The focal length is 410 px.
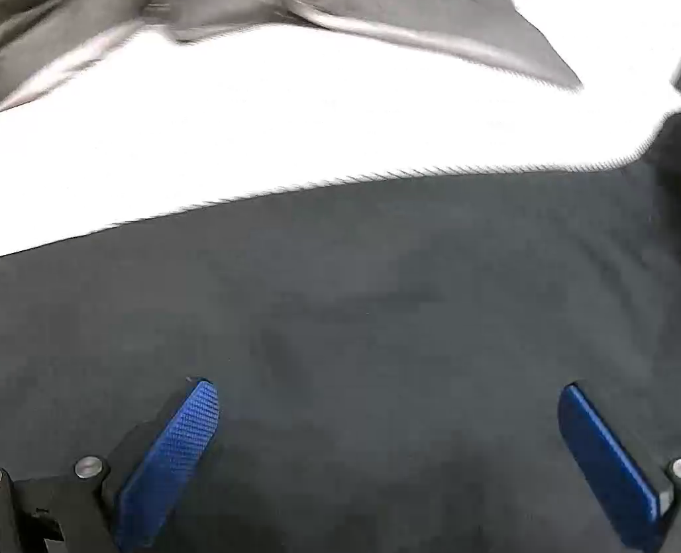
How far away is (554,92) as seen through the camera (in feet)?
1.577

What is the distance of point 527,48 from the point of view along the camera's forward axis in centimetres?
51.6

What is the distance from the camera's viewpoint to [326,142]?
31.5 centimetres

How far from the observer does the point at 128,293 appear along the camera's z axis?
7.22 inches

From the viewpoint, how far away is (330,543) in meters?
0.126

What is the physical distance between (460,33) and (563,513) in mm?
618

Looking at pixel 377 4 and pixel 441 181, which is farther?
pixel 377 4

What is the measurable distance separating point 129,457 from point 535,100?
547 mm

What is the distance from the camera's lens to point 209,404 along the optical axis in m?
0.111

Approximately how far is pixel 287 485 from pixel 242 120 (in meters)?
0.297

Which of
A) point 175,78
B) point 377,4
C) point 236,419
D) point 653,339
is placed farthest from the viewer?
point 377,4

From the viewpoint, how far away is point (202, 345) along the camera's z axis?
0.555 ft

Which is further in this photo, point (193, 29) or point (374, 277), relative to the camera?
point (193, 29)

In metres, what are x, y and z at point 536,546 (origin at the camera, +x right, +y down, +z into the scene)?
(0.076, 0.111, 0.123)

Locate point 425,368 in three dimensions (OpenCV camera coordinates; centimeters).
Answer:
(3.8, 4.1, 17.5)

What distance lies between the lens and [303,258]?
0.677 feet

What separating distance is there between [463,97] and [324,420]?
1.312 feet

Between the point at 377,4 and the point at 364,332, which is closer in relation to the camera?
the point at 364,332

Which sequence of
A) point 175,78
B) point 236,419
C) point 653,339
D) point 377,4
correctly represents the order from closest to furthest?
point 236,419 < point 653,339 < point 175,78 < point 377,4

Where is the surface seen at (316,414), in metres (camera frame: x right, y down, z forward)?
(-0.011, 0.056, 0.157)

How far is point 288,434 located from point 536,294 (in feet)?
0.497

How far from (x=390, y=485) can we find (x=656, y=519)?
0.109 m

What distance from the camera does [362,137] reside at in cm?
32.6
